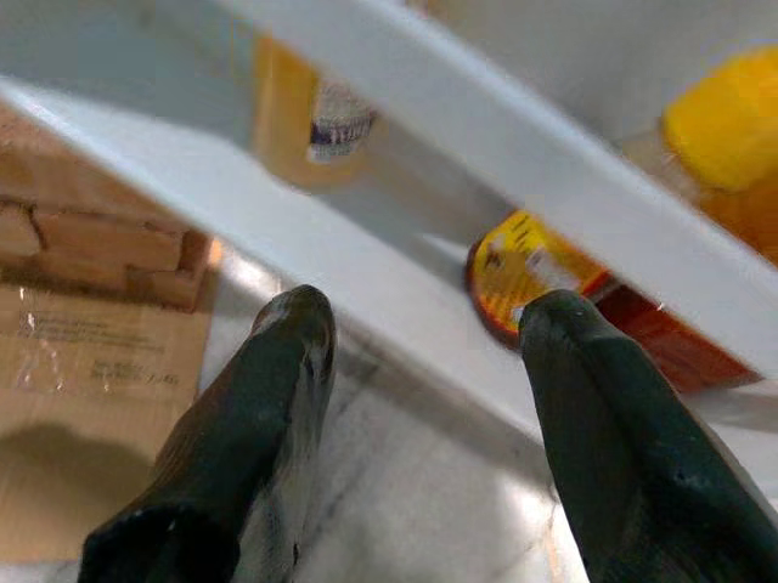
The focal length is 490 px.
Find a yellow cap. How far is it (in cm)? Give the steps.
Location: (722, 122)
Edges: (720, 67), (720, 187)
Size in pixels = 187 - 67 = 120 px
True size ≈ 3.0 cm
Distance from the camera = focal length * true size / size in pixels = 490 * 3.0 / 120 = 12.2 cm
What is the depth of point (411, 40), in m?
0.110
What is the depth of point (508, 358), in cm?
21.1
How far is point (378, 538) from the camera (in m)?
0.442
